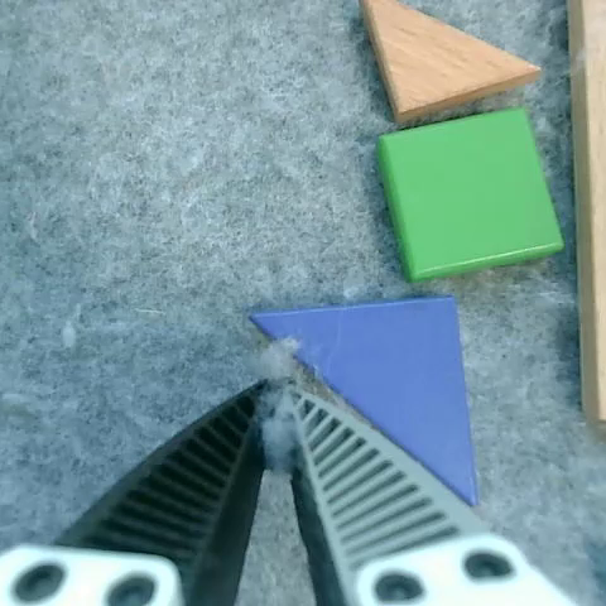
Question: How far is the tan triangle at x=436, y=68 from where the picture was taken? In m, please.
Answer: The tan triangle at x=436, y=68 sits 0.134 metres from the camera.

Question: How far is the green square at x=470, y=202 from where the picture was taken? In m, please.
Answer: The green square at x=470, y=202 sits 0.129 metres from the camera.

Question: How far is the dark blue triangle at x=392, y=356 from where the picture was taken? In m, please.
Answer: The dark blue triangle at x=392, y=356 sits 0.127 metres from the camera.

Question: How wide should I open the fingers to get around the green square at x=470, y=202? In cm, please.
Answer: The estimated width of the green square at x=470, y=202 is 3.5 centimetres.

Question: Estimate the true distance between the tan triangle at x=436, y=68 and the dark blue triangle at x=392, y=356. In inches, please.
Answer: From the tan triangle at x=436, y=68 to the dark blue triangle at x=392, y=356 it is 2.7 inches.

